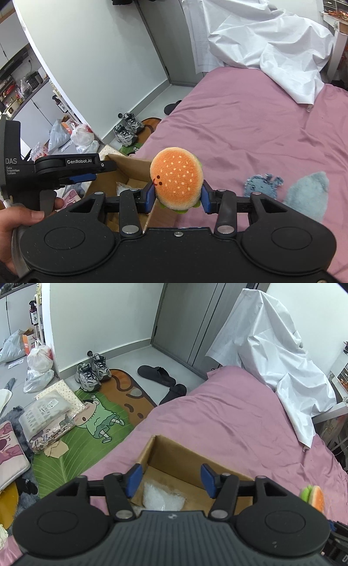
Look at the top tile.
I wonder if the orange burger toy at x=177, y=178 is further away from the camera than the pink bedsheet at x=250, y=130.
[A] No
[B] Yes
[A]
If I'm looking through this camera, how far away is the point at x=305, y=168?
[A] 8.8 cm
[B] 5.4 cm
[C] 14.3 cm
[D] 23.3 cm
[D]
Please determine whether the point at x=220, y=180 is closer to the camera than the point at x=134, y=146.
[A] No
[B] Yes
[B]
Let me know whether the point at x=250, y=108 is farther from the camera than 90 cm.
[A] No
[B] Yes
[A]
